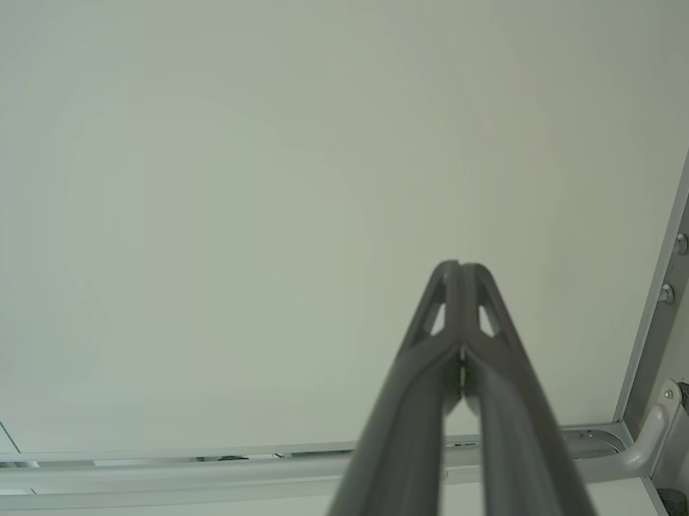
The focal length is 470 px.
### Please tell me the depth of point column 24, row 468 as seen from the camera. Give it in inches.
37.8 inches

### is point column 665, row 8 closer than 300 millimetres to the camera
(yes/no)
no

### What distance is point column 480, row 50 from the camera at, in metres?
0.562 metres

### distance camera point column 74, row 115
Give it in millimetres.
669 millimetres

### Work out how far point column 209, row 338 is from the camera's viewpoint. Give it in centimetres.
84.0 centimetres

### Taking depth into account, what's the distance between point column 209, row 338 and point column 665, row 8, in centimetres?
83.7 centimetres

